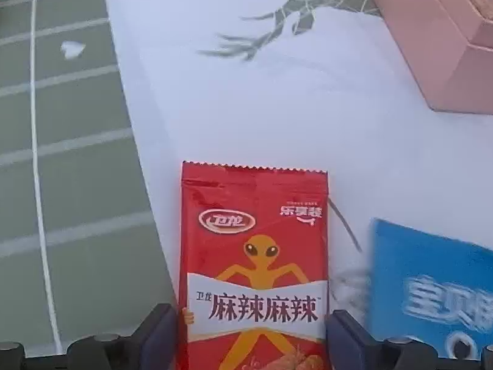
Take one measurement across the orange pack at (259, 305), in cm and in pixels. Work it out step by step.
Real span ≈ 5.1 cm
Edges: (180, 302), (326, 308)
Span in the image = √((326 - 180)² + (308 - 302)²) = 146 px
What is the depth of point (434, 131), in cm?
24.5
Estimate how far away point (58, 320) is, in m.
0.16
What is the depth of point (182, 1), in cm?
27.9
